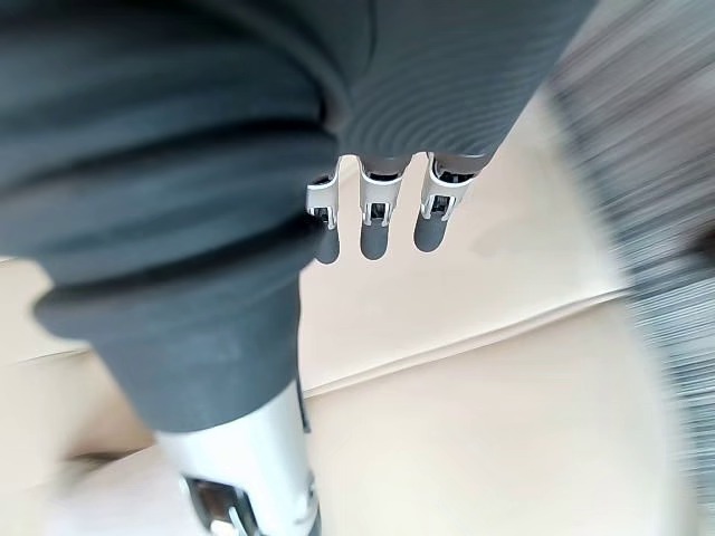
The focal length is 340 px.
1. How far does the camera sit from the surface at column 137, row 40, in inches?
1.4 in.
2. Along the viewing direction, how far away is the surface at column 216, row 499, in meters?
0.071 m.
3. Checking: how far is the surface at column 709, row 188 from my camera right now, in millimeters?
415 mm.
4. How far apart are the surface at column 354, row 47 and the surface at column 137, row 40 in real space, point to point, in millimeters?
29 mm.
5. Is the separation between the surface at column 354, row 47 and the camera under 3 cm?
No.
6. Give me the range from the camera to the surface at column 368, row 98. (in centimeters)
6.1 cm.
